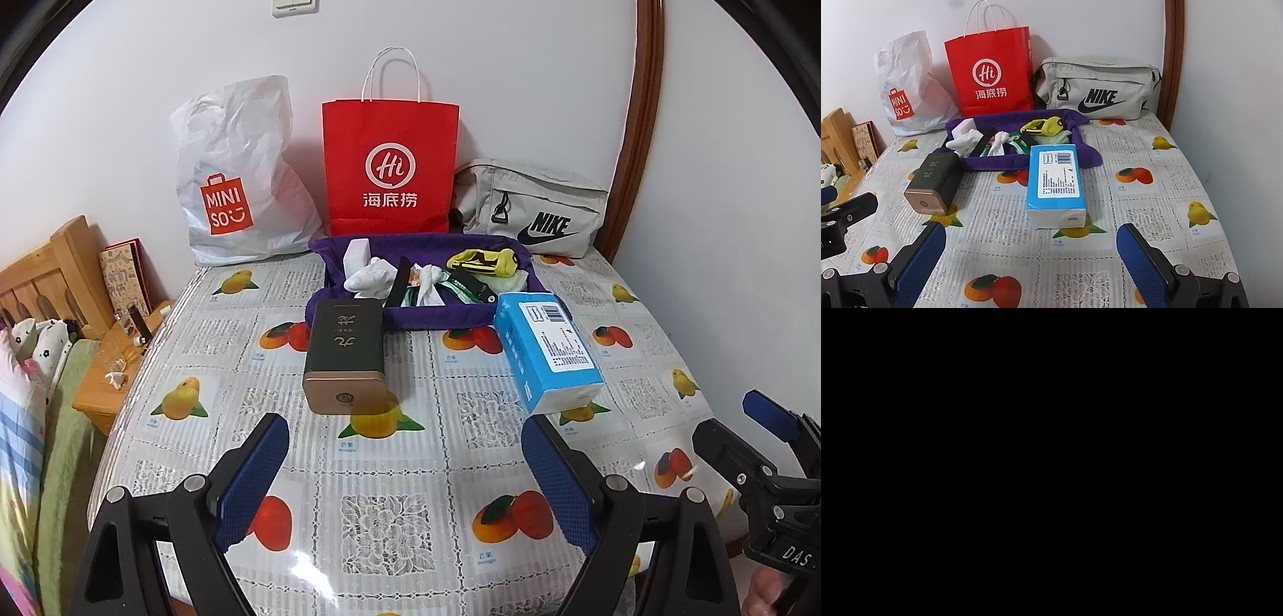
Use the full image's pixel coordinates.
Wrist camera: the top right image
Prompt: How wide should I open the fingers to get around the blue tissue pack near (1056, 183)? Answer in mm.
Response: 89 millimeters

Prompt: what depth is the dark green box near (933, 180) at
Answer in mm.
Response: 362 millimeters

